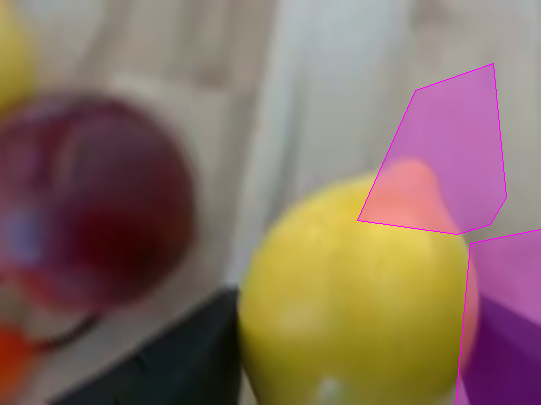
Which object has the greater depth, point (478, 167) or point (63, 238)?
Point (478, 167)
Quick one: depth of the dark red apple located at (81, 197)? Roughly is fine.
99mm
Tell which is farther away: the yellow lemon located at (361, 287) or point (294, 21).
Point (294, 21)
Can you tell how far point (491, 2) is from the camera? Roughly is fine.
178mm
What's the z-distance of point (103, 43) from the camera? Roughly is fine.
162mm
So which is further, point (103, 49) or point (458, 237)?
Point (103, 49)
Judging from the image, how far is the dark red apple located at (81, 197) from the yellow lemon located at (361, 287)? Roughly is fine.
55mm
